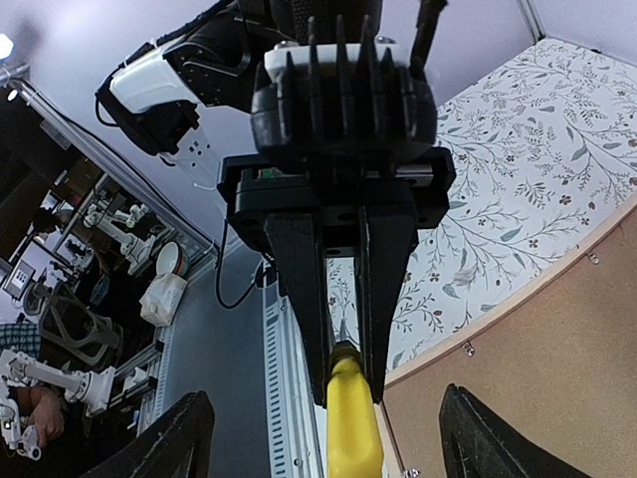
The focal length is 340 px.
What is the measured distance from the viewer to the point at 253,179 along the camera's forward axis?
0.13 metres

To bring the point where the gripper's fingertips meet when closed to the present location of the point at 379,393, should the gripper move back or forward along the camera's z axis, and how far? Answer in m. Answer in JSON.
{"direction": "forward", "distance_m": 0.029}

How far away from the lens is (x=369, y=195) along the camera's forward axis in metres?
0.13

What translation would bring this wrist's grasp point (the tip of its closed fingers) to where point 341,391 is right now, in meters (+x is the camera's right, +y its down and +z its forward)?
(0.007, 0.003, 0.020)

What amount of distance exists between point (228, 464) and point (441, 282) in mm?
430

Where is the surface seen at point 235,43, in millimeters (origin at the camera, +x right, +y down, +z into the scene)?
(-53, -120, 183)

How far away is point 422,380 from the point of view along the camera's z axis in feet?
1.14

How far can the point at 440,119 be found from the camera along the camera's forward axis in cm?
64.4

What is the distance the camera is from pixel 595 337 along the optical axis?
24.6cm

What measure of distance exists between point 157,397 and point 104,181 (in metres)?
0.61

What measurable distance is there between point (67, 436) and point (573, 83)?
1525mm

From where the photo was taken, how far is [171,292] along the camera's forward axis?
881 millimetres

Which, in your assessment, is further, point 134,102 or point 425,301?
point 425,301

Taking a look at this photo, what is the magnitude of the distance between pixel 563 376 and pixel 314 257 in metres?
0.30

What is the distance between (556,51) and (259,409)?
0.90 metres

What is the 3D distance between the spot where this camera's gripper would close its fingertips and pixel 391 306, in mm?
47

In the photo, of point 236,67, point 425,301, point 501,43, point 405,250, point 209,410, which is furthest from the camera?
point 501,43

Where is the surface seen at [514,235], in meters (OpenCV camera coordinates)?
(0.252, -0.002, 0.391)

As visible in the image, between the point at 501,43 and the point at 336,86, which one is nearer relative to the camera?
the point at 336,86

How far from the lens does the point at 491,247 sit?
0.41m

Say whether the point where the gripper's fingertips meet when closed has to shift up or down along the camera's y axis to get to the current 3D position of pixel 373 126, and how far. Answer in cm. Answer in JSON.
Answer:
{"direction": "up", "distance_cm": 7.2}

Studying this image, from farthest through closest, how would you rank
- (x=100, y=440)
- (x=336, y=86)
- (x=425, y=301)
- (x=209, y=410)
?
(x=100, y=440), (x=425, y=301), (x=209, y=410), (x=336, y=86)

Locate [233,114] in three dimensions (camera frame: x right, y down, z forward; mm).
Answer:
(-190, -269, 694)

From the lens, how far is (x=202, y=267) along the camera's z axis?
932mm

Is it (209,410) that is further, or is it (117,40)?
(117,40)

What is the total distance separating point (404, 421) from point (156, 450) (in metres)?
0.34

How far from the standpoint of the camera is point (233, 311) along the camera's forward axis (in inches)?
27.25
